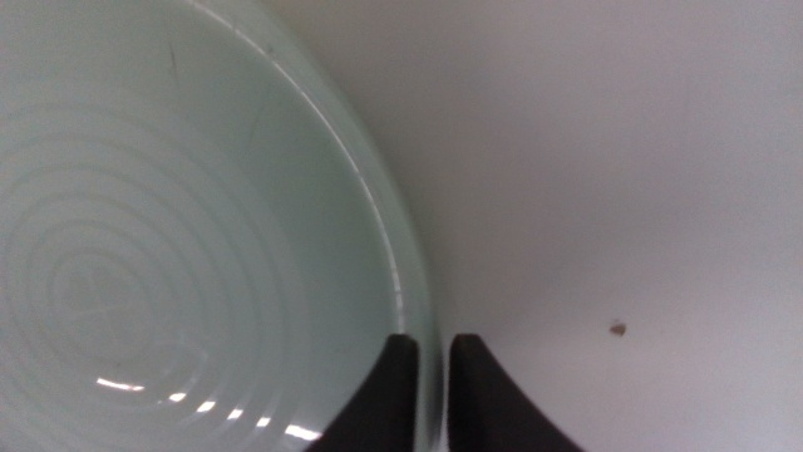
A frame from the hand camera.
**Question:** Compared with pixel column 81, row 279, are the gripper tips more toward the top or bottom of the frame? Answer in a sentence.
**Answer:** The gripper tips are closer to the bottom edge than pixel column 81, row 279.

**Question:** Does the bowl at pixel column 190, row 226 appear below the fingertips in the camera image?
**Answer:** No.

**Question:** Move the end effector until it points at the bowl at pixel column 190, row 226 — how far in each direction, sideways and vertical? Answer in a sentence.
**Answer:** The move is 5.8 cm to the left and 2.2 cm up.

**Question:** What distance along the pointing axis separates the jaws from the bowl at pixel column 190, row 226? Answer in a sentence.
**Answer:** The bowl at pixel column 190, row 226 is 3.0 cm ahead.

